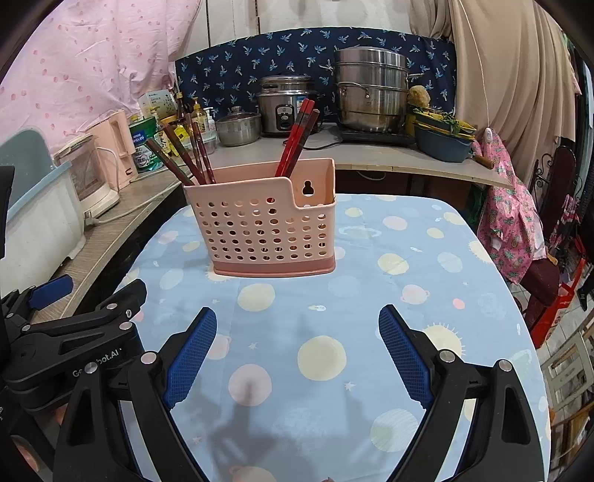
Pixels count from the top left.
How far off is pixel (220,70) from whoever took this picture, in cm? Roughly 85.6 centimetres.
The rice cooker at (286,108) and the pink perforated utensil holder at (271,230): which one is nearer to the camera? Pretty sure it's the pink perforated utensil holder.
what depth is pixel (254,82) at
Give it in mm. I'd say 915 millimetres.
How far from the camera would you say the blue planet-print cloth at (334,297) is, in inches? 11.4 inches, roughly.
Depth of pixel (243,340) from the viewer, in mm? That's 250 millimetres.
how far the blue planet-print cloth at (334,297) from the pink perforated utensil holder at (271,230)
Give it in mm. I'd say 117 millimetres.
